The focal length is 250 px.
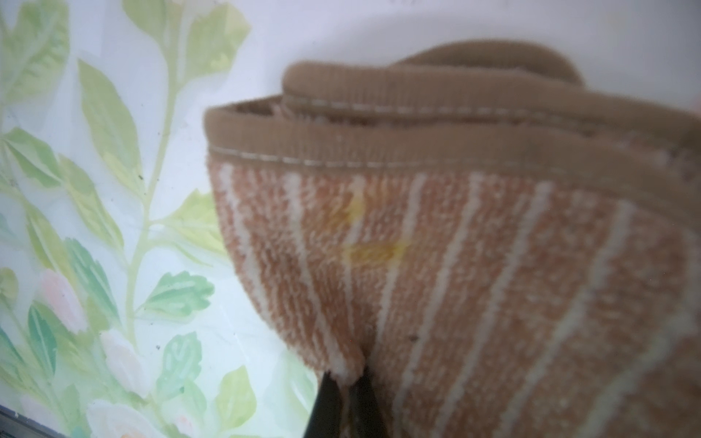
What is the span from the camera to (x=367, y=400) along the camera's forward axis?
0.07m

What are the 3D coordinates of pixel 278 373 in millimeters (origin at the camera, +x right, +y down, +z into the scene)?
(-33, 68, 121)

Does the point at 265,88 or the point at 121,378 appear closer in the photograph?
the point at 265,88

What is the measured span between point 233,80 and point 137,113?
4.6cm

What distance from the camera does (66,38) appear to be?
97 mm

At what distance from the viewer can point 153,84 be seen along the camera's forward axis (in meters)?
0.09

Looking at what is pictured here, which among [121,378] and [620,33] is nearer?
[620,33]

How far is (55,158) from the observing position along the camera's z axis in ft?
0.38

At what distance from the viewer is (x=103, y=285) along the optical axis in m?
0.13

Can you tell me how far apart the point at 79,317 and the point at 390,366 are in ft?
0.60

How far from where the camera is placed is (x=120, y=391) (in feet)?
0.51

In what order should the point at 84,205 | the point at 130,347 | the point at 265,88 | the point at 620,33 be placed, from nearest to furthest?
the point at 620,33 → the point at 265,88 → the point at 84,205 → the point at 130,347

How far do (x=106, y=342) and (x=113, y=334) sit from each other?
11 millimetres

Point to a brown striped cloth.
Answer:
(455,246)

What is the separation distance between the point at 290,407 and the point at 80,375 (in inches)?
6.05

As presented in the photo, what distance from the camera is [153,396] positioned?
0.15 meters

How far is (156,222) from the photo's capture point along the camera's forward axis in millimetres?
111

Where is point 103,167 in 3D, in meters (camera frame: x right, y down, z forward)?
(-0.108, -0.024, 0.110)
